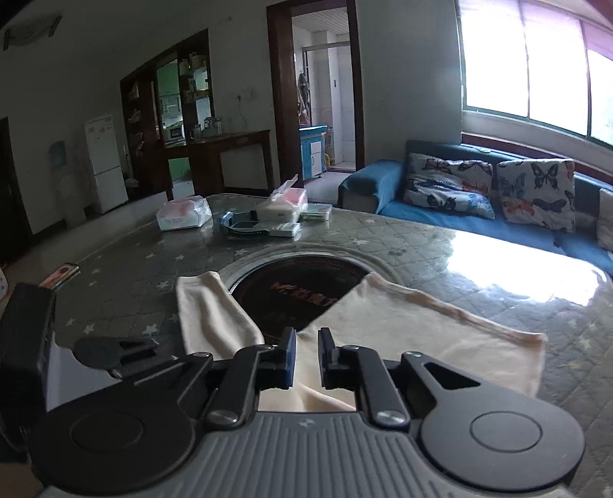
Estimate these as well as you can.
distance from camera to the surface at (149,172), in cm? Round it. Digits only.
374

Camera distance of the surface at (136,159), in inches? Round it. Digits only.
148

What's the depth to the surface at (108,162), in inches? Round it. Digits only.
126

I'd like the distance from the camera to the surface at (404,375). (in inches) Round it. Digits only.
3

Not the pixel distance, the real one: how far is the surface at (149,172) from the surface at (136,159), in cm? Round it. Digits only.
43

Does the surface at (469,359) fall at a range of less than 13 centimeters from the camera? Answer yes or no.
no

